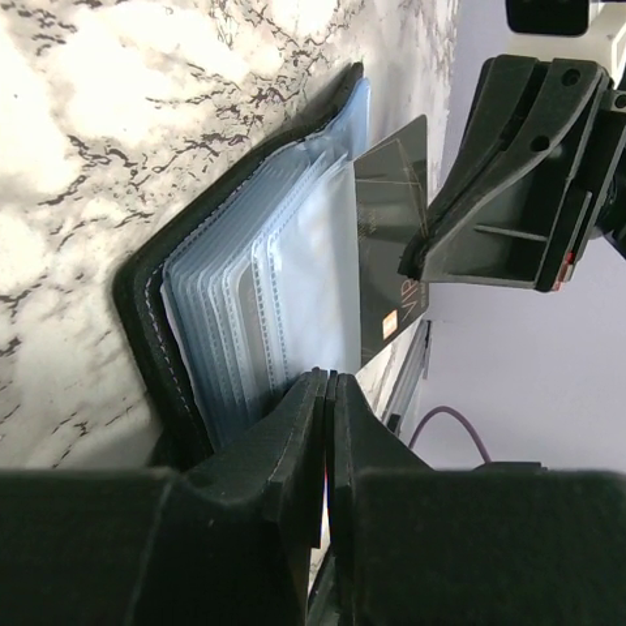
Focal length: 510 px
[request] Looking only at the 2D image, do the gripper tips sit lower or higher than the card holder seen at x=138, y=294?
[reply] lower
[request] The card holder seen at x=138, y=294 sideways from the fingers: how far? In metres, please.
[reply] 0.032 m to the left
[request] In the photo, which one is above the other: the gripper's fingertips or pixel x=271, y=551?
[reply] the gripper's fingertips
